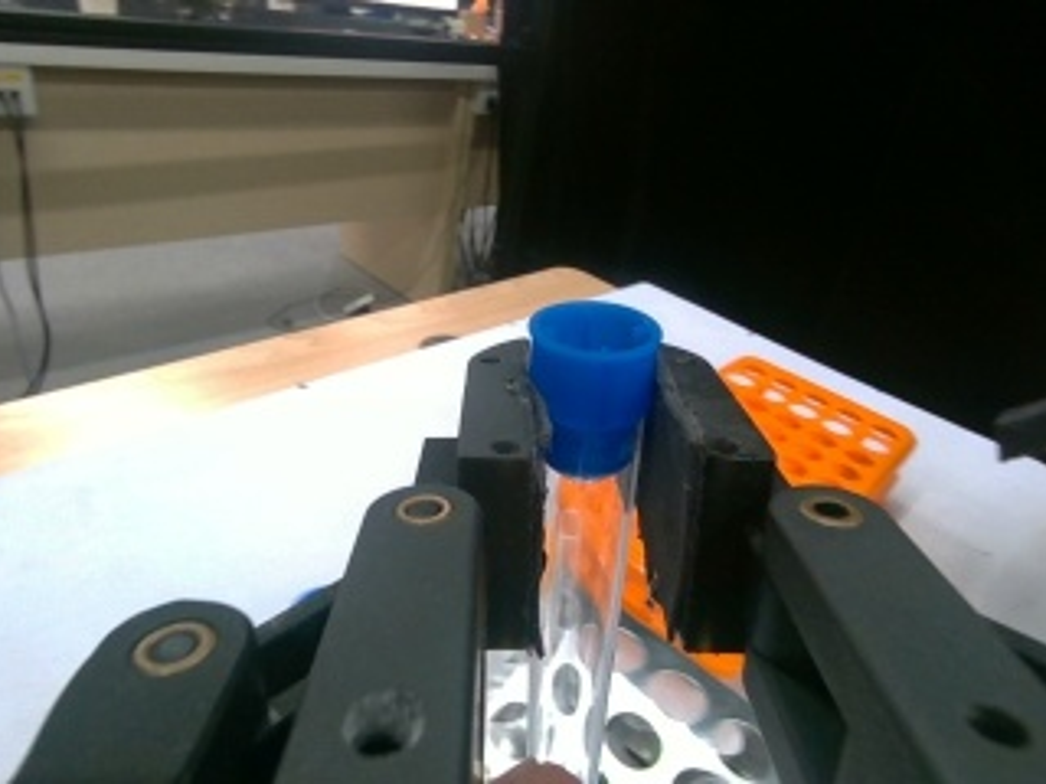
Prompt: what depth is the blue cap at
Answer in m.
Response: 0.11

